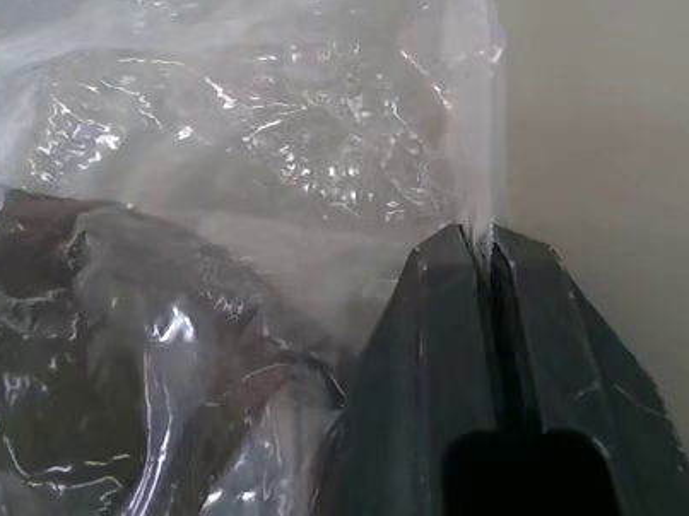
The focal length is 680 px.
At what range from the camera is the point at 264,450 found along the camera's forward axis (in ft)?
0.29

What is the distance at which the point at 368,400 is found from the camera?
67 millimetres

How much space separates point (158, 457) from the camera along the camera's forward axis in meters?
0.10

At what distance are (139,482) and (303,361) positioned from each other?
0.090 ft

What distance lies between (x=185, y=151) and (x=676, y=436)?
0.290 ft

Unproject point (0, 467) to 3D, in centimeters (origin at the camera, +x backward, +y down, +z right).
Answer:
(-10.4, 3.0, -4.9)

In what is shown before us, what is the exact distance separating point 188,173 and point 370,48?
0.123 ft

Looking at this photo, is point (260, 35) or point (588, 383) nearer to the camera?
point (588, 383)

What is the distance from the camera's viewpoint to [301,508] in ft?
0.27

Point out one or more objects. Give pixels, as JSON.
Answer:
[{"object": "film", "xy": [472, 173]}]

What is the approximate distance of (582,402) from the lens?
6.1cm

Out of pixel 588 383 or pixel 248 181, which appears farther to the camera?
pixel 248 181

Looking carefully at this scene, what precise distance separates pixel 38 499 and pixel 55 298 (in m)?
0.03

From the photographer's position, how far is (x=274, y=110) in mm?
117

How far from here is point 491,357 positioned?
0.07 metres

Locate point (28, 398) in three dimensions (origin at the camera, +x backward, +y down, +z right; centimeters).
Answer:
(-10.5, 2.1, -4.6)

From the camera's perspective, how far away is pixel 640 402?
0.210 feet

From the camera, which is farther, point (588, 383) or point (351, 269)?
point (351, 269)
